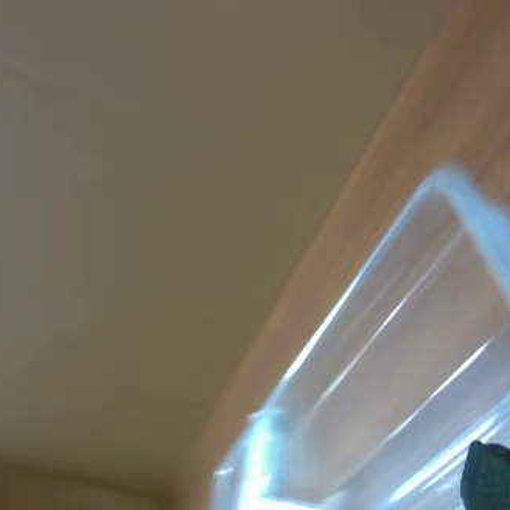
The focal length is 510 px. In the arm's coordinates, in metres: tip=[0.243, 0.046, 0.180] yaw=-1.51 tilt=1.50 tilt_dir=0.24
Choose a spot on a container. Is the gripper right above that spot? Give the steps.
Container: at (485, 341)
Going straight down, the gripper lands: right of the picture
Offset right in the picture ~ -0.066 m
Offset up in the picture ~ 0.178 m
Picture right, in the arm's axes = (cos(yaw), sin(yaw)) = (cos(-1.51), sin(-1.51)) = (0.061, -0.998)
Picture up, in the arm's axes = (-sin(yaw), cos(yaw)) = (0.998, 0.061)
Move = offset right * picture right + offset up * picture up = -0.066 * (0.061, -0.998) + 0.178 * (0.998, 0.061) = (0.174, 0.077) m
Target = tip + move = (0.243, 0.046) + (0.174, 0.077) = (0.417, 0.123) m
Distance to move = sqrt(0.174**2 + 0.077**2) = 0.190 m
Lined up (within 0.02 m)? 0.190 >= 0.02, so no
